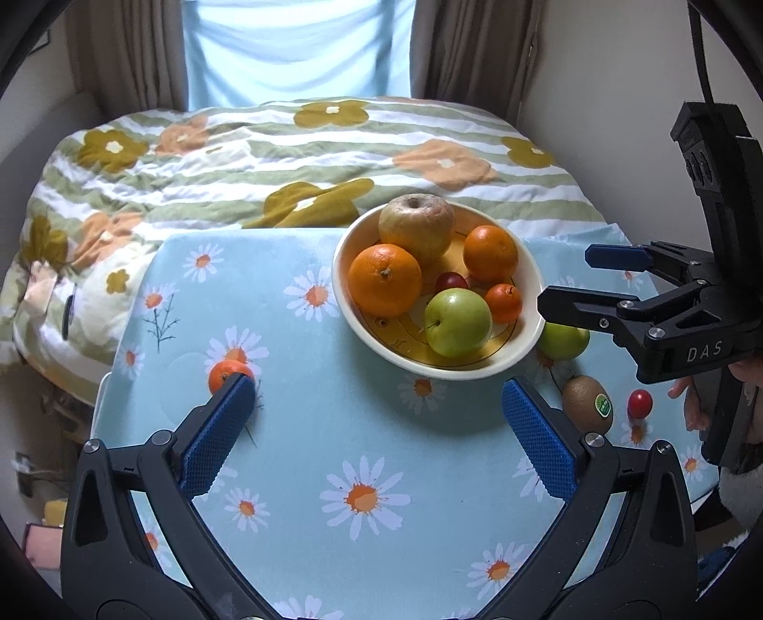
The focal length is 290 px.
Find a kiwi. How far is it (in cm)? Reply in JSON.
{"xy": [586, 403], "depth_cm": 18.7}
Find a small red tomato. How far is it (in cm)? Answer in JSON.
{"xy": [448, 276], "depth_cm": 25.5}
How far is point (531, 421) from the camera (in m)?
0.084
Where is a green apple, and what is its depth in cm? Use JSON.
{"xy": [457, 317], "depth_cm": 20.3}
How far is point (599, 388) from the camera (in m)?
0.193
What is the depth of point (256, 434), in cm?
19.3
